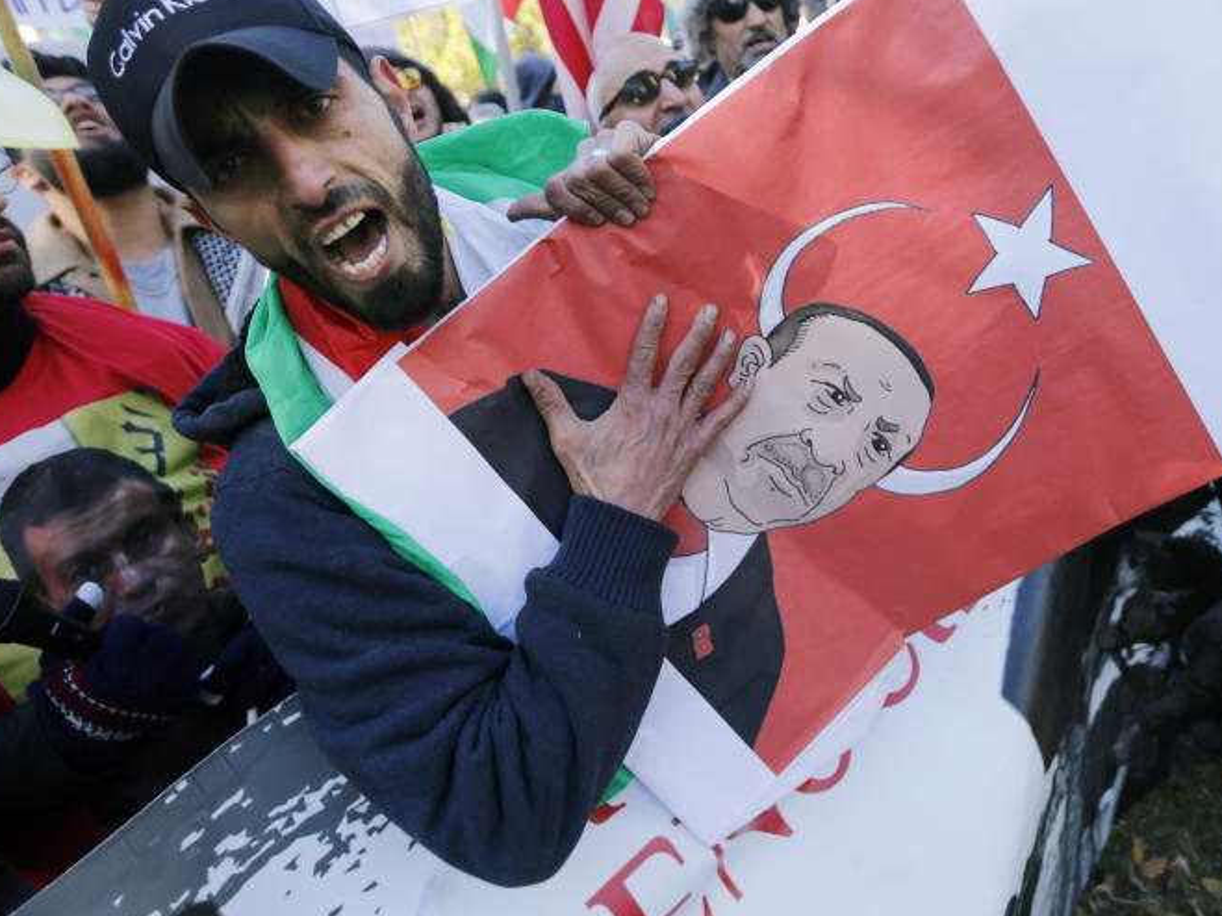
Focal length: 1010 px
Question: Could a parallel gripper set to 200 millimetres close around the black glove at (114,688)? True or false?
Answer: True

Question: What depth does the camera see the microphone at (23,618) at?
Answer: Somewhere near 792 millimetres.

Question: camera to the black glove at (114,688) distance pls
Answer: Somewhere near 861 millimetres.

